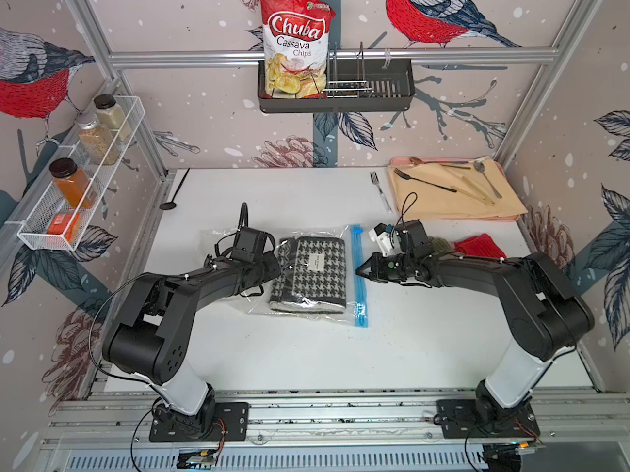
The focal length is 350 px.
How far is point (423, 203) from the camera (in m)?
1.14
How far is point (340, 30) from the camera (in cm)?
93.8
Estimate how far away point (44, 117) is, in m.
0.77
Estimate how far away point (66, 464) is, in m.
0.71
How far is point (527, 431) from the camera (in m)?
0.73
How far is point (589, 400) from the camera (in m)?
0.78
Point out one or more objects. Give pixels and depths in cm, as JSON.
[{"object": "small orange box", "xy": [63, 224], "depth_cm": 68.4}, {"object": "yellow spice jar black lid", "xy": [108, 113], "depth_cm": 81.9}, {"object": "silver spoon on placemat", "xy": [479, 165], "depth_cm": 122.9}, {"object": "red Chuba cassava chips bag", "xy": [295, 25], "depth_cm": 79.7}, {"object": "copper spoon on placemat", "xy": [414, 161], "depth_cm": 124.1}, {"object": "gold utensil on placemat", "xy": [482, 196], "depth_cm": 115.2}]
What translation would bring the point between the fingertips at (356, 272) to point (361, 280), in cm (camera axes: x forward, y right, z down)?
-1.3, 1.1, 1.9
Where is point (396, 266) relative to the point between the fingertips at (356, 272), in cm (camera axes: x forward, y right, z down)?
-11.2, 8.0, -3.7
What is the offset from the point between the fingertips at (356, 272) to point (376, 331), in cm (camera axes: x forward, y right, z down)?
-6.6, 4.1, 13.1
